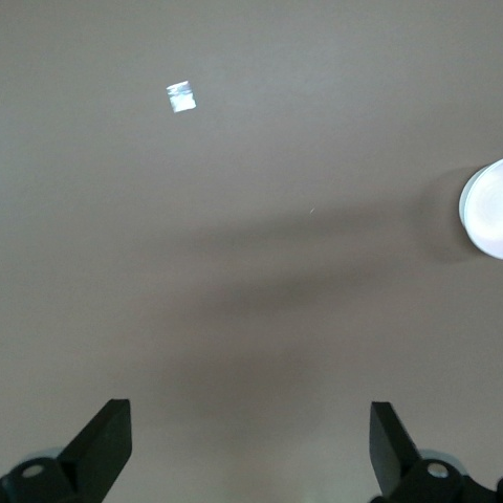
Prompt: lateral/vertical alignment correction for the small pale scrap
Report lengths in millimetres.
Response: Move 100mm left and 220mm up.

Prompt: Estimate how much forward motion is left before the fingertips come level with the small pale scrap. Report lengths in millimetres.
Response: Close to 315mm.

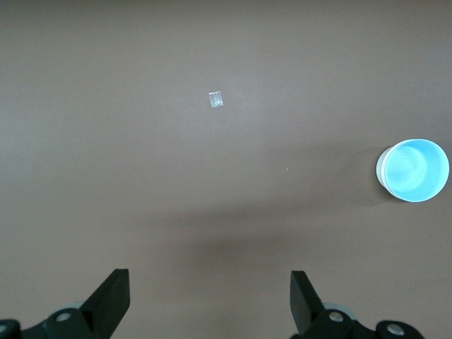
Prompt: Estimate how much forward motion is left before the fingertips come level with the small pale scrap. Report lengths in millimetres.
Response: Close to 395mm.

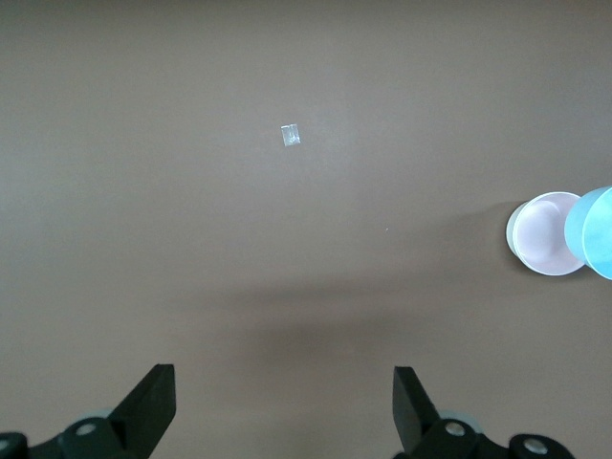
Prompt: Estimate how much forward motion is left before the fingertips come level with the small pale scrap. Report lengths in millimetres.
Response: Close to 396mm.

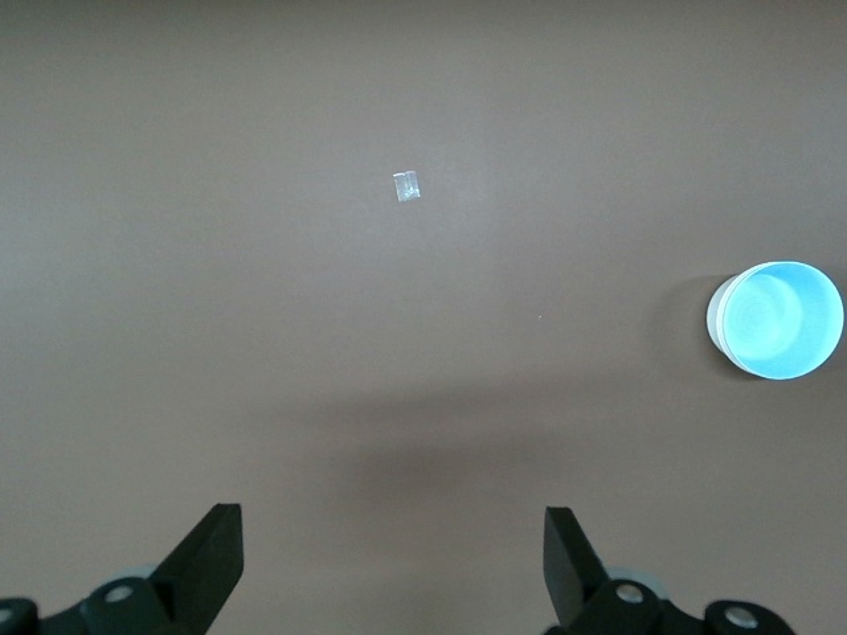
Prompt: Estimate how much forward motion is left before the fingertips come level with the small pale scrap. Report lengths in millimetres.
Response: Close to 395mm.

